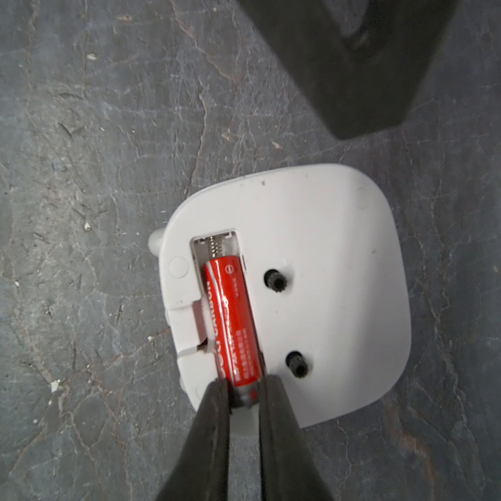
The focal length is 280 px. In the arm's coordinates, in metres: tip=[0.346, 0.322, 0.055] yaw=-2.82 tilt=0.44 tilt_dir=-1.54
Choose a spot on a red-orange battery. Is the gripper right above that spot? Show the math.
Red-orange battery: pixel (231, 314)
Where the gripper would land: (244, 401)
Offset right in the picture ≈ -0.005 m
Offset up in the picture ≈ 0.027 m
Picture right, in the arm's axes = (cos(yaw), sin(yaw)) = (cos(-2.82), sin(-2.82)) = (-0.949, -0.316)
Picture up, in the arm's axes = (-sin(yaw), cos(yaw)) = (0.316, -0.949)
Move = offset right · picture right + offset up · picture up = -0.005 · (-0.949, -0.316) + 0.027 · (0.316, -0.949) = (0.013, -0.024) m
Goal = tip + move = (0.346, 0.322) + (0.013, -0.024) = (0.359, 0.298) m
Length of the move = √(0.013² + (-0.024)²) = 0.027 m
Lined up (within 0.02 m)? 0.027 ≥ 0.02, so no
